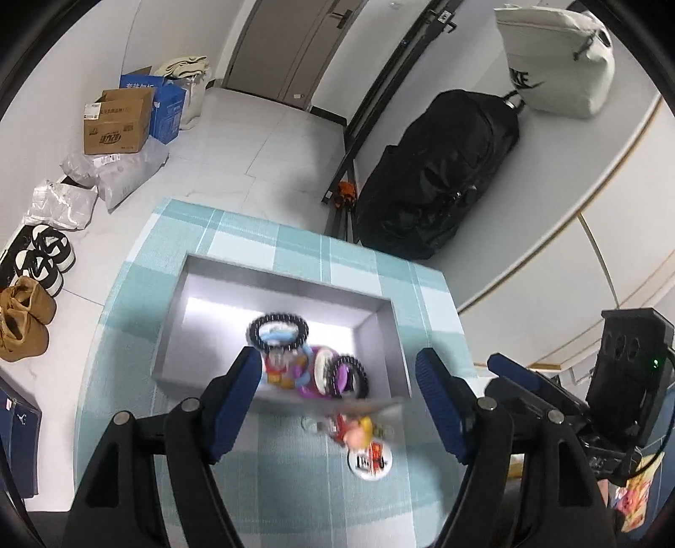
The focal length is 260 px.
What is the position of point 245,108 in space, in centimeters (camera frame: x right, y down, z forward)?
(-68.0, -133.2, 151.1)

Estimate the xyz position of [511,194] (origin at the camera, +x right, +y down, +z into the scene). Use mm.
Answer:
(336, -179, 395)

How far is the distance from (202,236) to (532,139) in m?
0.588

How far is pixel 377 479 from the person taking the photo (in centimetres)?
18.4

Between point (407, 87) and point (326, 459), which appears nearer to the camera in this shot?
point (326, 459)

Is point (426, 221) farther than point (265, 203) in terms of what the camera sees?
No

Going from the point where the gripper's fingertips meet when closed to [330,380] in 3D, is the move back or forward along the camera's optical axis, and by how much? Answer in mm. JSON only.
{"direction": "forward", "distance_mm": 76}

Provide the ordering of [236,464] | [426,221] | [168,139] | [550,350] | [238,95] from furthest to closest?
[238,95] > [168,139] > [550,350] > [426,221] > [236,464]

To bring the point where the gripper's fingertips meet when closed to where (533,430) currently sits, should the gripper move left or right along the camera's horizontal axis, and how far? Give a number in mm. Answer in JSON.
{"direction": "right", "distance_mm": 61}

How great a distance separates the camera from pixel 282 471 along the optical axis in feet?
0.530

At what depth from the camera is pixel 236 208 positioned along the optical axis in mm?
905

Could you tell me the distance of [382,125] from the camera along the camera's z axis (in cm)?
114.4

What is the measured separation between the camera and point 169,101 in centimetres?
72.6

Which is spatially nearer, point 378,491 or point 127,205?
point 378,491

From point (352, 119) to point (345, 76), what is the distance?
0.423 metres

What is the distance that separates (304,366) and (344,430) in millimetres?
62

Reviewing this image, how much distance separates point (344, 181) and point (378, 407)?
1263 millimetres

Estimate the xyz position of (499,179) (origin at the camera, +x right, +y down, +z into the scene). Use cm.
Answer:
(33.4, -22.1, 42.5)

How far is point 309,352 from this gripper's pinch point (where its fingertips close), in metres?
0.091

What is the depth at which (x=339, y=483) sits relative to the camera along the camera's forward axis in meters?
0.171

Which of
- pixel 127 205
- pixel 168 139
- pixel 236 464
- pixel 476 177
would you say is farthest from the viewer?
pixel 168 139

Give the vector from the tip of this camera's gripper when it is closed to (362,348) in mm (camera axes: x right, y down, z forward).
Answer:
(26, 27, 127)

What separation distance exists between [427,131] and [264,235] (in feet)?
1.310

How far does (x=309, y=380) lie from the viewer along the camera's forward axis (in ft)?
0.653

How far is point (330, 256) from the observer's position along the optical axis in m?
0.330

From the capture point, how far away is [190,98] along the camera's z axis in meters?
0.896

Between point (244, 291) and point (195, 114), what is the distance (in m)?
1.526
